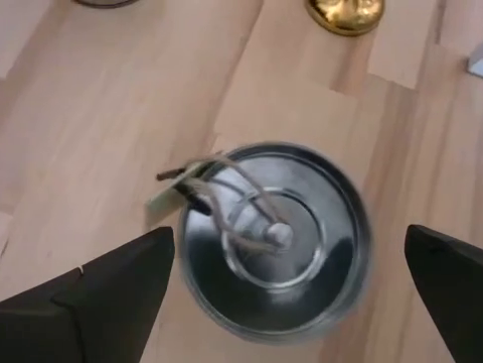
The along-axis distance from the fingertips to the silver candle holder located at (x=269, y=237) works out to 15 mm.
